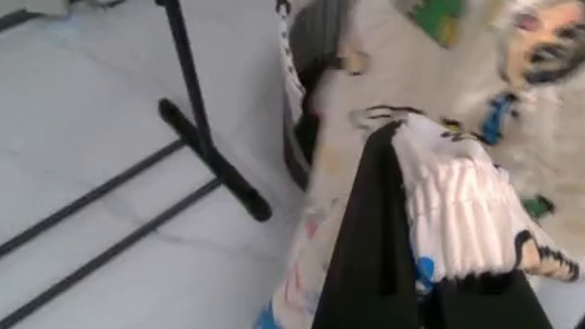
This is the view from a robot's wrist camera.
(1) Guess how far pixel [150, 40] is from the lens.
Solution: 56.1 inches.
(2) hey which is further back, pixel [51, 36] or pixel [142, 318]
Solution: Pixel [51, 36].
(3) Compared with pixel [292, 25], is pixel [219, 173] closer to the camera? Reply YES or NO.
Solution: NO.
